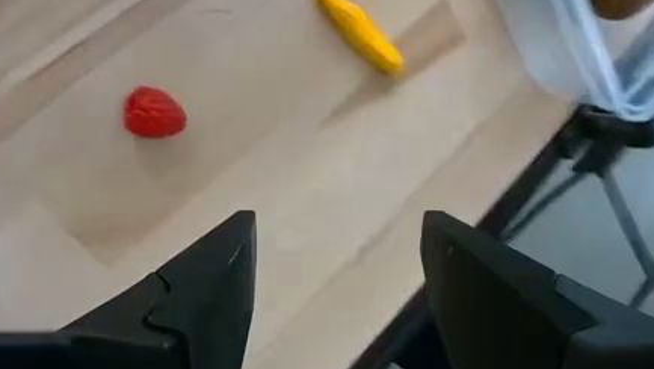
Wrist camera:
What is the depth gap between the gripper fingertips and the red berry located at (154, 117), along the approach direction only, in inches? 4.4 in.
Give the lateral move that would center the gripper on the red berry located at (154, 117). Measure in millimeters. Left by 77 mm.
